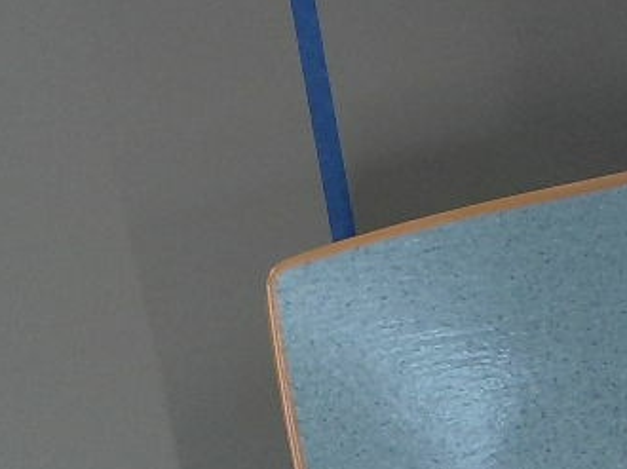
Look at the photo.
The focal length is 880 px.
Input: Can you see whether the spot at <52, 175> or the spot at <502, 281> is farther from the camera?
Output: Given the spot at <52, 175> and the spot at <502, 281>, the farther one from the lens is the spot at <52, 175>.
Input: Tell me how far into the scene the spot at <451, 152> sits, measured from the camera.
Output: Relative to the camera, the spot at <451, 152> sits at a depth of 14.3 inches.
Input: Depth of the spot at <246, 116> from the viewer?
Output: The depth of the spot at <246, 116> is 14.2 inches.
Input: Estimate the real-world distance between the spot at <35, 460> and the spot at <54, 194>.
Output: In the real scene, the spot at <35, 460> and the spot at <54, 194> are separated by 4.4 inches, point to point.
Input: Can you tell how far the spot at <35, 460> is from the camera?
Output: The estimated depth of the spot at <35, 460> from the camera is 14.2 inches.
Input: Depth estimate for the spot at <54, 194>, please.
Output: From the viewpoint of this photo, the spot at <54, 194> is 14.1 inches away.
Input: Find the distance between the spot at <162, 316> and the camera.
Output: The depth of the spot at <162, 316> is 14.2 inches.
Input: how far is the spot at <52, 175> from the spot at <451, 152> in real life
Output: In the real scene, the spot at <451, 152> and the spot at <52, 175> are separated by 6.4 inches, point to point.
